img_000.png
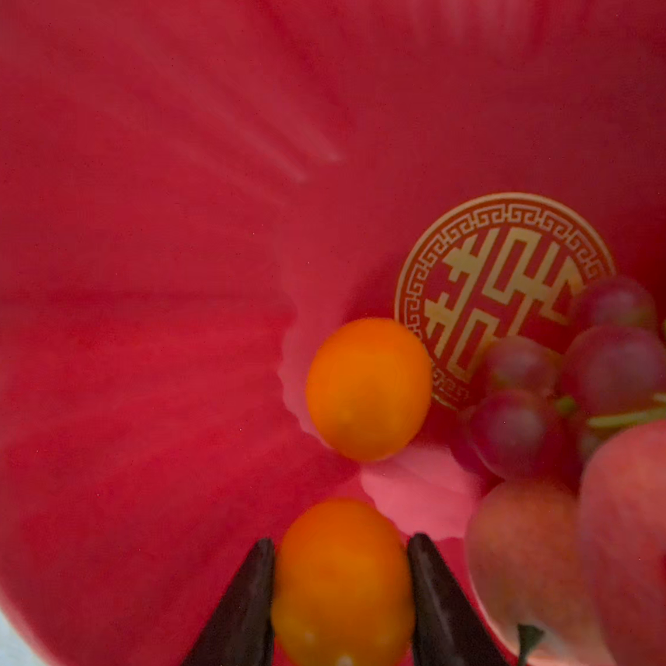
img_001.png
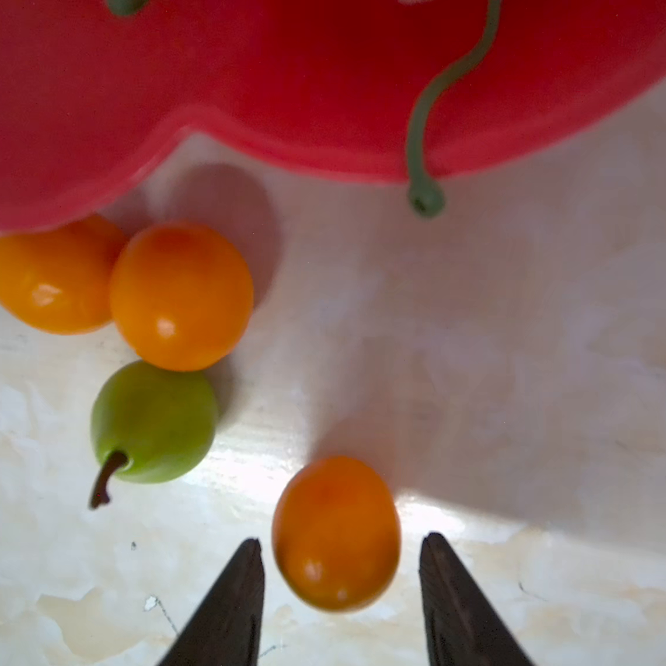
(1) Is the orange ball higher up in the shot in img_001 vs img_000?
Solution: no
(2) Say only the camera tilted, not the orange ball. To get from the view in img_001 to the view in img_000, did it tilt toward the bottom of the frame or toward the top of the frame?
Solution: toward the bottom of the frame
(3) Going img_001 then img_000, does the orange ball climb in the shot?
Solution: yes
